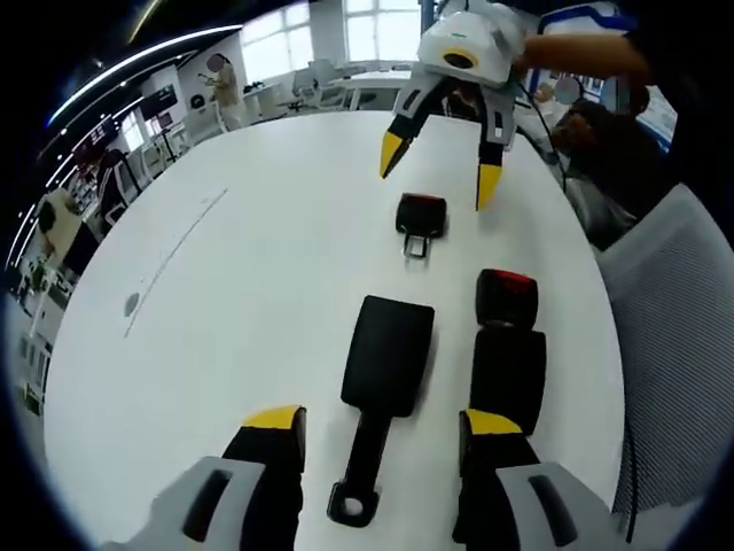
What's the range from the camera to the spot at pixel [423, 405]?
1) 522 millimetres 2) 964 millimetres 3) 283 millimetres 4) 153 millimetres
4
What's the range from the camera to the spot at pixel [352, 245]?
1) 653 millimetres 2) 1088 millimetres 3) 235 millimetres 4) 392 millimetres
3
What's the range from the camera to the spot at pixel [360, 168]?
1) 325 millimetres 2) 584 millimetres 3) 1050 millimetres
1
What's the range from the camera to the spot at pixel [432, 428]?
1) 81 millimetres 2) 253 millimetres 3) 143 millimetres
3
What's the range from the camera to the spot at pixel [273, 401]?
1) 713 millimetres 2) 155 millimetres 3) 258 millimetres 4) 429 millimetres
2
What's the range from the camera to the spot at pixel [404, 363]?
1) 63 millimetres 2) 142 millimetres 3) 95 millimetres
2
